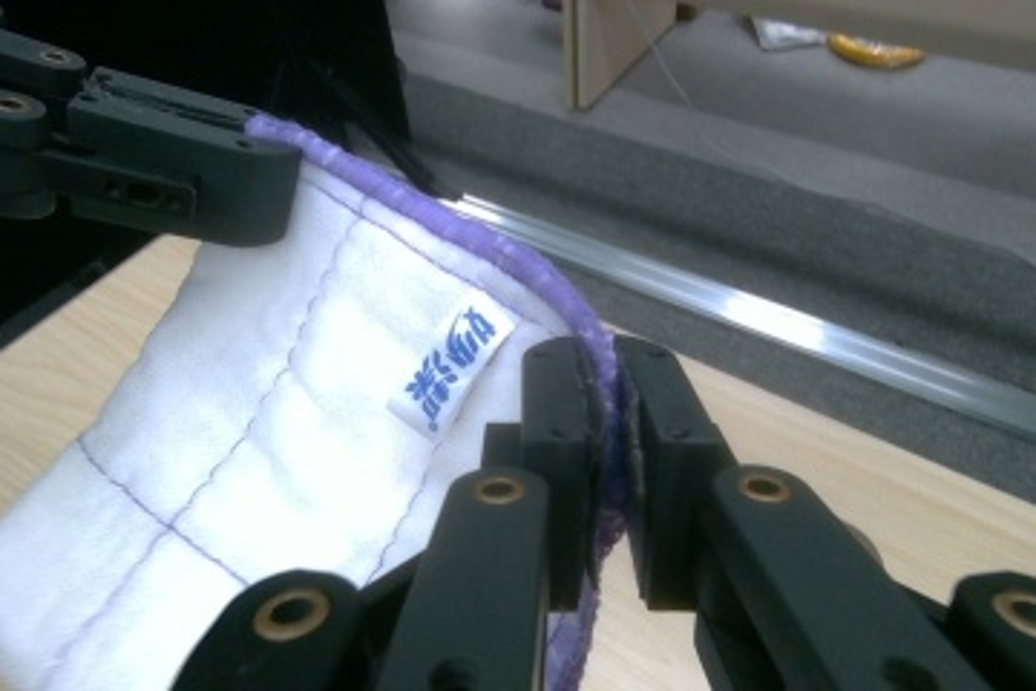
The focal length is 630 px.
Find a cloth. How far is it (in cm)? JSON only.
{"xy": [355, 309], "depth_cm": 12.5}
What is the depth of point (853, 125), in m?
1.58
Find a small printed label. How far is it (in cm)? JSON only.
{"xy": [473, 332], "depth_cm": 11.4}
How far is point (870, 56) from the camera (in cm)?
172.4
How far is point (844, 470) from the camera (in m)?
0.35
